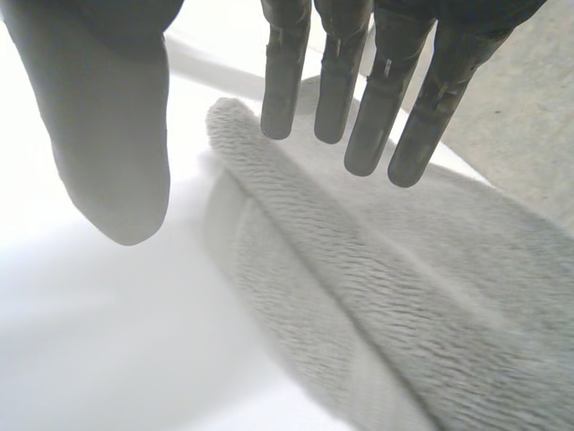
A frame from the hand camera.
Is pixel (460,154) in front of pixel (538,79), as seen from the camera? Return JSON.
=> {"value": false}
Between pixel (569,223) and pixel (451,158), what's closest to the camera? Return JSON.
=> {"value": "pixel (569,223)"}
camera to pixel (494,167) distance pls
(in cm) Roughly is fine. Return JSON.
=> {"value_cm": 64}
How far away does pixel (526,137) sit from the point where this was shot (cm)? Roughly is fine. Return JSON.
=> {"value_cm": 60}
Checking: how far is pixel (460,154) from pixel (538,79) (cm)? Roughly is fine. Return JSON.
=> {"value_cm": 17}
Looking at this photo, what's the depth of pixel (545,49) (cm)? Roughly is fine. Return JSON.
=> {"value_cm": 58}
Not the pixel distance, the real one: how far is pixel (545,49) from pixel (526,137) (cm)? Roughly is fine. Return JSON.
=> {"value_cm": 14}
